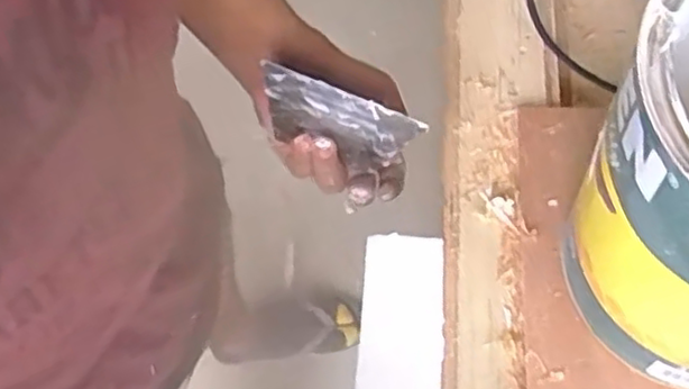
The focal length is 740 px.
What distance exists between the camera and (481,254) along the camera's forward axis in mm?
482

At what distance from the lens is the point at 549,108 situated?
1.695 feet

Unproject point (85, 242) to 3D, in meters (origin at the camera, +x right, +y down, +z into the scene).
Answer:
(-0.104, 0.019, 0.327)

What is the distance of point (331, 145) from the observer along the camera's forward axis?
0.531m

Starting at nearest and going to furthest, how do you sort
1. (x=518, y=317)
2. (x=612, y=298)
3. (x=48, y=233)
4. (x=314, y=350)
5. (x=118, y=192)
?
(x=48, y=233) → (x=118, y=192) → (x=612, y=298) → (x=518, y=317) → (x=314, y=350)

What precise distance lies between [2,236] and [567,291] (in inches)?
12.23

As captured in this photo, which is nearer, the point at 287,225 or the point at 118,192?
the point at 118,192

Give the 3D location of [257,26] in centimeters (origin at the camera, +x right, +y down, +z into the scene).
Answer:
(-5.7, -11.3, 51.5)

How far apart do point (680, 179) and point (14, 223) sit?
24.4cm

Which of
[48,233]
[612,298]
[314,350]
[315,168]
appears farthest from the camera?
[314,350]

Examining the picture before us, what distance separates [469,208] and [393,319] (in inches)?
3.60

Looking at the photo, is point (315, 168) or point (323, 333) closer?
point (315, 168)

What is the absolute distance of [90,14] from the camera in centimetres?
29.7

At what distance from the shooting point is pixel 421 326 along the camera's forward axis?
0.463 meters

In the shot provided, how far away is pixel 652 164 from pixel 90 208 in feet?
0.751

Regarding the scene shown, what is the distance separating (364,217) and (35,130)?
117.9 centimetres

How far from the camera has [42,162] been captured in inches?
11.54

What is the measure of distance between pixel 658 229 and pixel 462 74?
0.896 feet

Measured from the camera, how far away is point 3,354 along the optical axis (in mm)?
322

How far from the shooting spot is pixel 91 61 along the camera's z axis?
0.305 metres

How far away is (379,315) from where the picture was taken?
0.472m

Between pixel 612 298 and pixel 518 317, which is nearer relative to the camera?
pixel 612 298

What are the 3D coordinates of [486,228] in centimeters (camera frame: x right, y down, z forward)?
(9.5, 2.3, 48.8)
